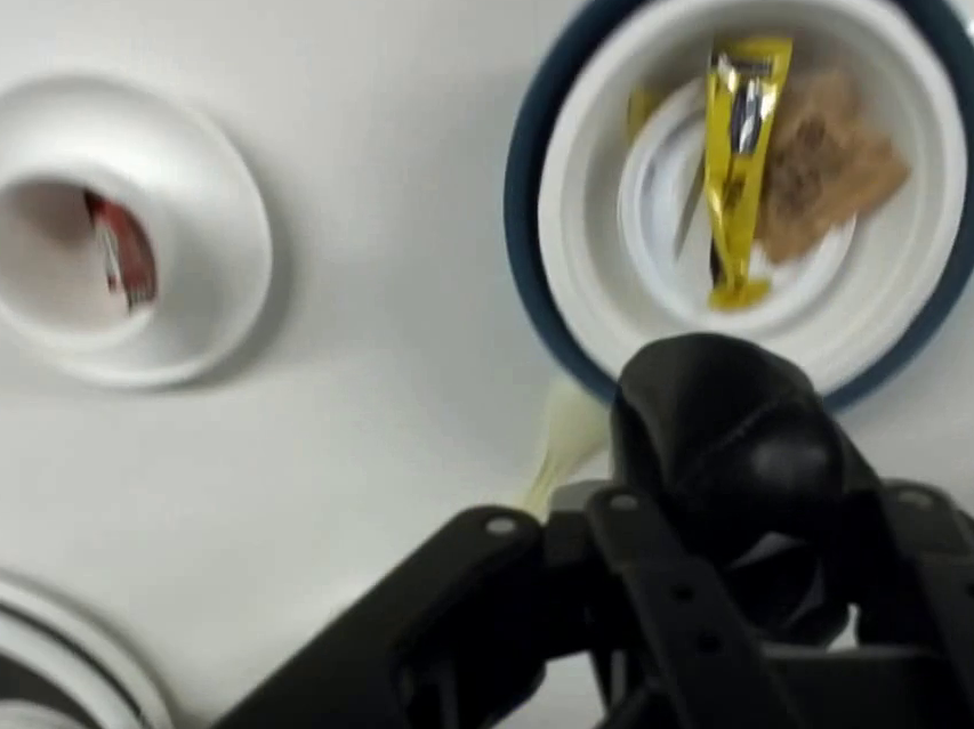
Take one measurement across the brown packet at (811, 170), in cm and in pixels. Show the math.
True span ~ 4.8 cm
Opposite edges: (777, 116), (845, 223)
Span in the image = sqrt((845 - 777)**2 + (223 - 116)**2) = 127 px
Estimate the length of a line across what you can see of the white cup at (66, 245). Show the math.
True span ~ 6.4 cm
Opposite edges: (40, 166), (102, 349)
Span in the image = sqrt((102 - 40)**2 + (349 - 166)**2) = 193 px
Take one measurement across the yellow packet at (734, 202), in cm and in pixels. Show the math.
True span ~ 9.9 cm
Opposite edges: (724, 310), (752, 37)
Span in the image = sqrt((752 - 724)**2 + (310 - 37)**2) = 274 px
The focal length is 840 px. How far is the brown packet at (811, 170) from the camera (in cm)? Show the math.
Distance = focal length * true span / span in the image = 840 * 4.8 / 127 = 31.7 cm
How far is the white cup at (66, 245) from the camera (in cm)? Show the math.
Distance = focal length * true span / span in the image = 840 * 6.4 / 193 = 27.9 cm
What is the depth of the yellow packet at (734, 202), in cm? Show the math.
Distance = focal length * true span / span in the image = 840 * 9.9 / 274 = 30.4 cm
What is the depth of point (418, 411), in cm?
36.4
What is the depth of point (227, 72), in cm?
31.1
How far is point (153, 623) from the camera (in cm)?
39.7
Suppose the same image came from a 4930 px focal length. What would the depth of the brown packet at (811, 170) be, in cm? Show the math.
Distance = focal length * true span / span in the image = 4930 * 4.8 / 127 = 186.3 cm
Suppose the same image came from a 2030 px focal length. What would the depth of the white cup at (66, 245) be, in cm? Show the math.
Distance = focal length * true span / span in the image = 2030 * 6.4 / 193 = 67.3 cm
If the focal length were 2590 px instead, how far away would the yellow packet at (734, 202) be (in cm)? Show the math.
Distance = focal length * true span / span in the image = 2590 * 9.9 / 274 = 93.6 cm
